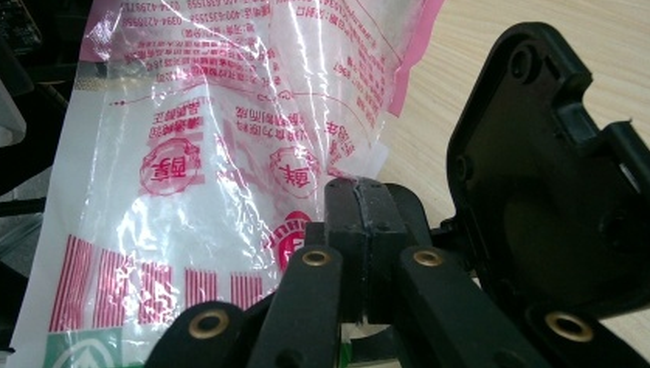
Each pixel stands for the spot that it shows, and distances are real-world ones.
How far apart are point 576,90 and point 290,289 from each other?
2.85 inches

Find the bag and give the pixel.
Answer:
(228,137)

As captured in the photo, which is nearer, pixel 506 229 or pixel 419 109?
pixel 506 229

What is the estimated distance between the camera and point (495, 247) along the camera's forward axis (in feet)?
0.371

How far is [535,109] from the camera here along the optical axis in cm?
8.3

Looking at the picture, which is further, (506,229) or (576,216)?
(506,229)

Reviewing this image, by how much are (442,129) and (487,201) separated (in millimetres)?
156

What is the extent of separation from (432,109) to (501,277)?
202mm

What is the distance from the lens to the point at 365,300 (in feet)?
0.266

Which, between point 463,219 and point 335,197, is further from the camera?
point 463,219

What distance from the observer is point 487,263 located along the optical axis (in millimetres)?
112

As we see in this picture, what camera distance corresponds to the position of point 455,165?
0.438 feet

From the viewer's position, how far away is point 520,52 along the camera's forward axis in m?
0.088

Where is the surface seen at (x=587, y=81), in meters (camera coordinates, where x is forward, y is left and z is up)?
(0.070, -0.054, 0.021)

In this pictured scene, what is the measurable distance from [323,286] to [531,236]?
64 mm

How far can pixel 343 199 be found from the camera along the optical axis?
0.324 feet

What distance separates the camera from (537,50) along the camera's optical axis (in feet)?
0.265

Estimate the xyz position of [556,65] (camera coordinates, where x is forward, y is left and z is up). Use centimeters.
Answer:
(7.4, -5.1, 2.6)
